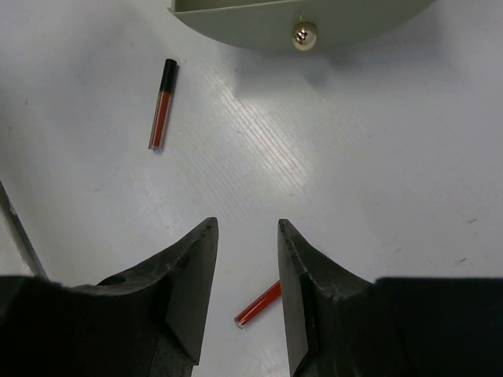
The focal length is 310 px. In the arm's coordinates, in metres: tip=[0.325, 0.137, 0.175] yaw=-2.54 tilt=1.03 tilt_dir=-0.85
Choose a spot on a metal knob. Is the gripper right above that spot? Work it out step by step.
Metal knob: pixel (304, 37)
Going straight down, the gripper lands at: (285, 229)
Gap right in the image ≈ 0.025 m
Gap up in the image ≈ 0.161 m
Image right, in the arm's axes = (cos(yaw), sin(yaw)) = (cos(-2.54), sin(-2.54)) = (-0.824, -0.566)
Image up, in the arm's axes = (-sin(yaw), cos(yaw)) = (0.566, -0.824)
Move = gap right × image right + gap up × image up = 0.025 × (-0.824, -0.566) + 0.161 × (0.566, -0.824) = (0.071, -0.147) m
Target = tip + move = (0.325, 0.137) + (0.071, -0.147) = (0.396, -0.010) m
Length of the move = √(0.071² + (-0.147)²) = 0.163 m
Lined up (within 0.02 m)? 0.163 ≥ 0.02, so no
